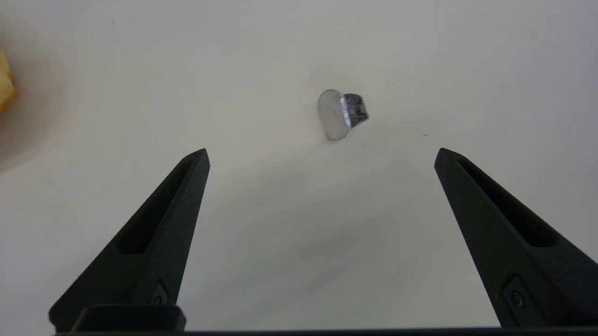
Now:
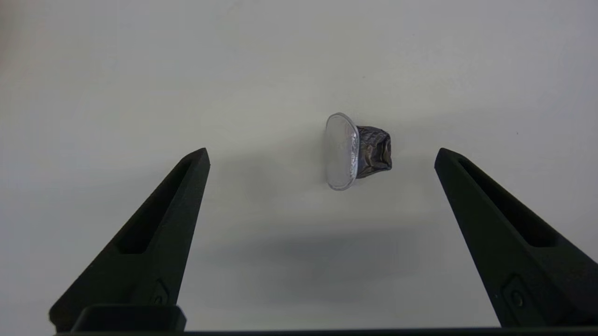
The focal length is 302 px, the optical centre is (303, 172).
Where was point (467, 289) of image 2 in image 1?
[438, 183]
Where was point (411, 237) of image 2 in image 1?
[393, 160]
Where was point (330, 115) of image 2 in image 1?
[321, 93]
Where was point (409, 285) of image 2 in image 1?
[402, 193]
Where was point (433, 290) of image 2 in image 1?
[418, 191]
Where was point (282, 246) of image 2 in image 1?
[311, 193]
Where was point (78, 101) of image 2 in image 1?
[130, 133]
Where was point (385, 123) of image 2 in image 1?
[356, 90]
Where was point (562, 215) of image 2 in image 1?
[477, 118]
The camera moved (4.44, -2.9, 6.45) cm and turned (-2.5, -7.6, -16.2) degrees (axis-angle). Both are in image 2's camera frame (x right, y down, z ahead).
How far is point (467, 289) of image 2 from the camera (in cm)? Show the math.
In image 1: (438, 183)
Lens distortion: small
With the camera's turn undone = (438, 183) rotated by (2.5, 7.6, 16.2) degrees = (481, 216)
Shift in y = 216 − 289 = -73 px
Pixels from centre = 216 − 172 = 44 px
Depth = (focal length × move down − pixels from centre × move ahead) ÷ shift = (302 × (-2.9) − 44 × 6.45) ÷ (-73) = (-875.8 − 283.8) ÷ (-73) = -1159.6 ÷ (-73) = 15.9 cm
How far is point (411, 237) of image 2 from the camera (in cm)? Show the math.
In image 1: (393, 160)
Lens distortion: small
With the camera's turn undone = (393, 160) rotated by (2.5, 7.6, 16.2) degrees = (440, 179)
Shift in y = 179 − 237 = -58 px
Pixels from centre = 179 − 172 = 7 px
Depth = (focal length × move down − pixels from centre × move ahead) ÷ shift = (302 × (-2.9) − 7 × 6.45) ÷ (-58) = (-875.8 − 45.15) ÷ (-58) = -920.95 ÷ (-58) = 15.9 cm
